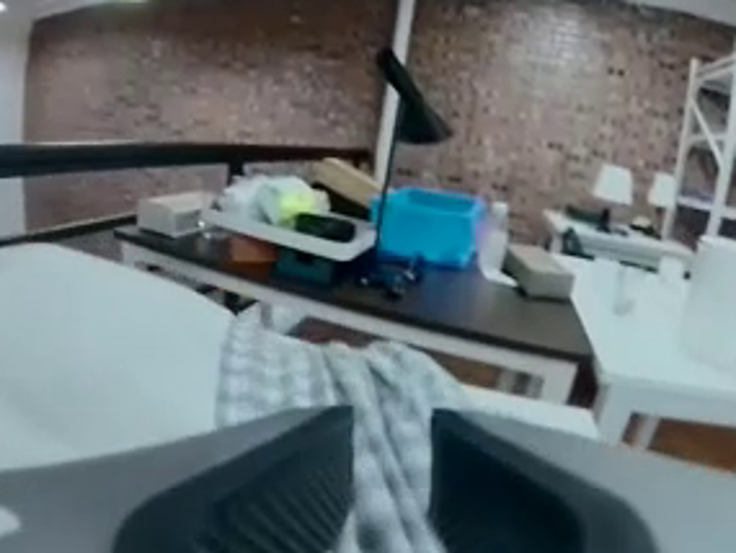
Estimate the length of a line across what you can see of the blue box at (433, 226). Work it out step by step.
Real span ≈ 26.6 cm
Opposite edges: (384, 219), (478, 234)
Span in the image = sqrt((478 - 384)^2 + (234 - 219)^2) = 95 px
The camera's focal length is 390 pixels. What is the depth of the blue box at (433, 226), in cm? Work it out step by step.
Depth = focal length * real span / span in the image = 390 * 26.6 / 95 = 109.2 cm
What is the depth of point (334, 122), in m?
3.12
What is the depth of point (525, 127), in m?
2.69
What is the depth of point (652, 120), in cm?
240.8
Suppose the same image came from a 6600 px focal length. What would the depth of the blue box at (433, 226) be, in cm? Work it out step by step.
Depth = focal length * real span / span in the image = 6600 * 26.6 / 95 = 1848.0 cm
